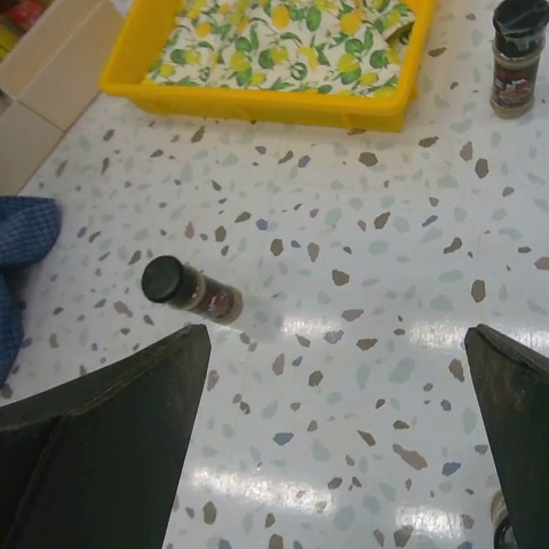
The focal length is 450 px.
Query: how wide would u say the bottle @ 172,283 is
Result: 0.035m
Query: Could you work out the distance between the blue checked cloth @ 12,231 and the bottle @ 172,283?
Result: 0.292m
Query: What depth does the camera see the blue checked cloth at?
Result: 0.510m
